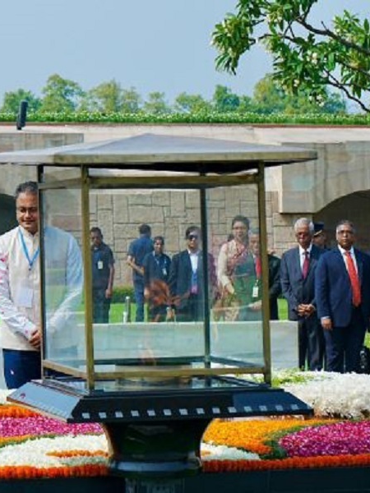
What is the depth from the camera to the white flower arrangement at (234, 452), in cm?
588.7
